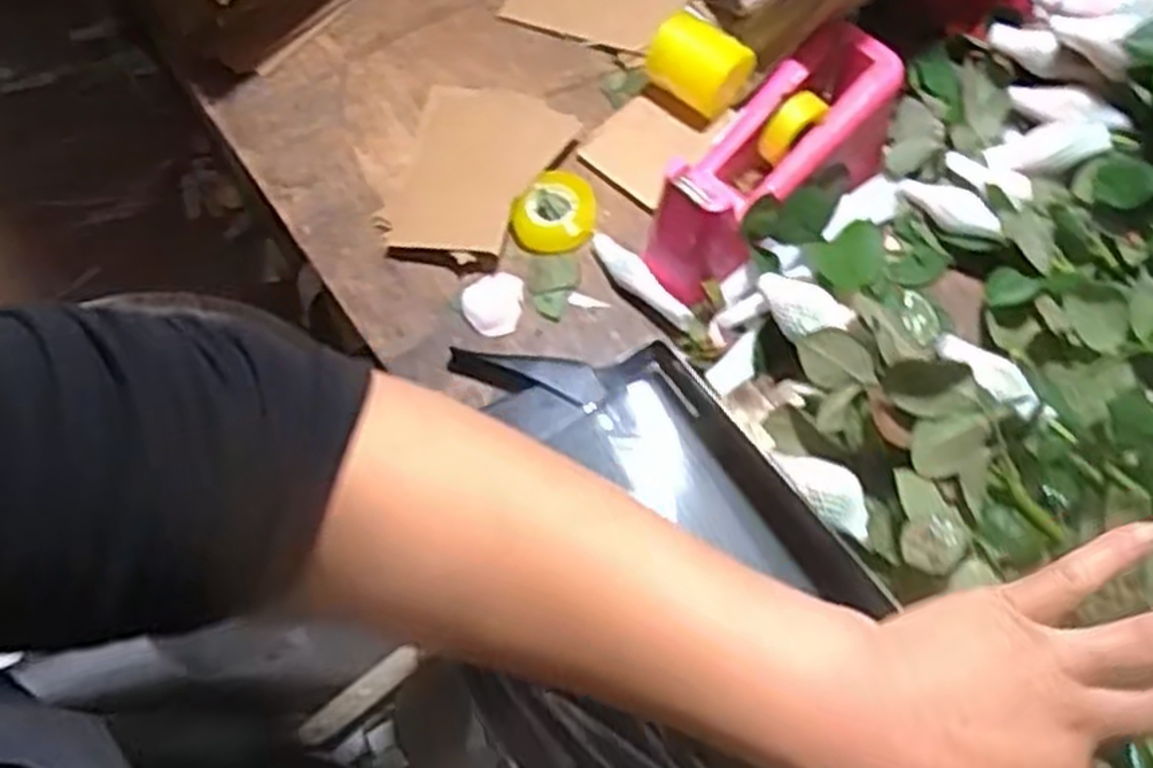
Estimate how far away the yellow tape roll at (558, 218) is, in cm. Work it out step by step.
Edges: (510, 213), (597, 213)
True size ≈ 6.0 cm
Apparent size = 597 − 510 = 87 px
Focal length ≈ 970 px
Depth = focal length × true size ÷ apparent size = 970 × 6.0 ÷ 87 = 66.9 cm
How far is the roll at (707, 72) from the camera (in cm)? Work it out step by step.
Edges: (653, 34), (743, 95)
True size ≈ 8.0 cm
Apparent size = √((743 − 653)² + (95 − 34)²) = 109 px
Depth = focal length × true size ÷ apparent size = 970 × 8.0 ÷ 109 = 71.2 cm
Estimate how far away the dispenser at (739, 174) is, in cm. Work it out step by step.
Edges: (659, 284), (893, 50)
True size ≈ 21.8 cm
Apparent size = √((893 − 659)² + (284 − 50)²) = 331 px
Depth = focal length × true size ÷ apparent size = 970 × 21.8 ÷ 331 = 63.9 cm
